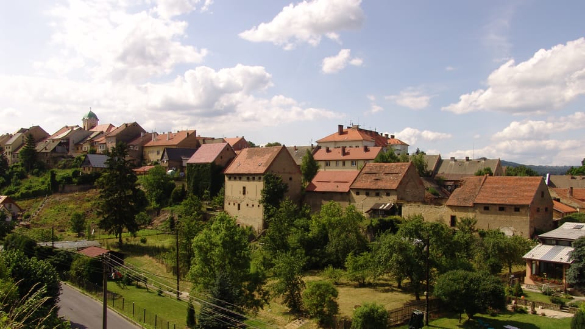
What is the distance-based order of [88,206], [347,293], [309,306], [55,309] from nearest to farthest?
[55,309], [309,306], [347,293], [88,206]

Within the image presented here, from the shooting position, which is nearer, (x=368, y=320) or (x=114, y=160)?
(x=368, y=320)

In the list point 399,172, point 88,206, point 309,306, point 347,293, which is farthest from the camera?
point 88,206

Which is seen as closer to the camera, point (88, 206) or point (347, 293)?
point (347, 293)

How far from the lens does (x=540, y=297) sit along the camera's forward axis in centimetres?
3020

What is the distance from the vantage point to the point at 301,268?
35.9 metres

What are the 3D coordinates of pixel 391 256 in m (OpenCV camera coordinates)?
(7.54, 6.98, 32.66)

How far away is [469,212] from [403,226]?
36.0ft

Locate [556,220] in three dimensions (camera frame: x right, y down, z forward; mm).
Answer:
(26153, 5581, 42469)

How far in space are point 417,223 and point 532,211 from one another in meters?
13.1

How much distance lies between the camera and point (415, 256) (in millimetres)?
32438

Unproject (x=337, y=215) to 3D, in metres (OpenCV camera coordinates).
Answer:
(4.65, 5.27, 43.94)

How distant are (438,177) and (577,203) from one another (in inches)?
826

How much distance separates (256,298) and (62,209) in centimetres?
5026

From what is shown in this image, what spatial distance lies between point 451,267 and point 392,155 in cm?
3606

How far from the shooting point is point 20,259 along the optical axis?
24.8 meters

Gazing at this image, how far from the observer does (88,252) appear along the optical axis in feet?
139

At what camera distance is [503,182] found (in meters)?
42.8

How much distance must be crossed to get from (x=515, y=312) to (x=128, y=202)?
138 ft

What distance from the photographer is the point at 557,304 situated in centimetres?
2798

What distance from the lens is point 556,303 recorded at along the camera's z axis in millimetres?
28125

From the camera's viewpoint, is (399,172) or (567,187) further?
(567,187)

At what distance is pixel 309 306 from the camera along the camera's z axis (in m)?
28.5
